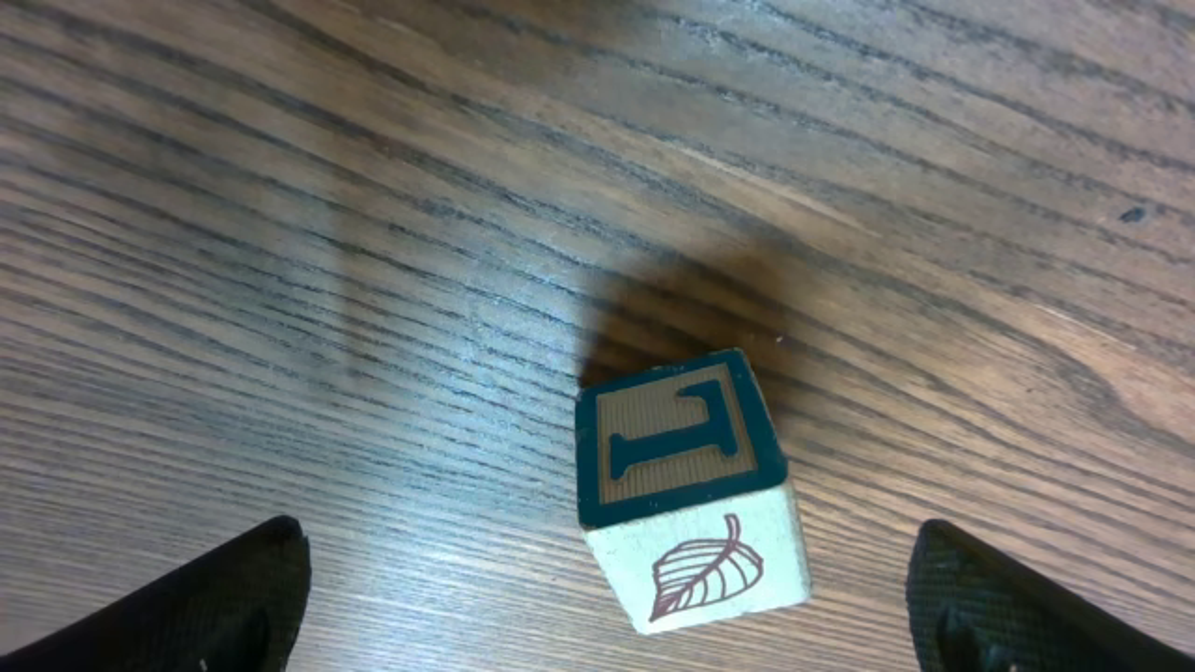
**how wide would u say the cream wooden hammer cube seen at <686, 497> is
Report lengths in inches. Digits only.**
1.1

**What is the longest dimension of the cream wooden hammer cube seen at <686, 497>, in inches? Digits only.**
1.6

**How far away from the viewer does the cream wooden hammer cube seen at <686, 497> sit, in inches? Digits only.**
3.3

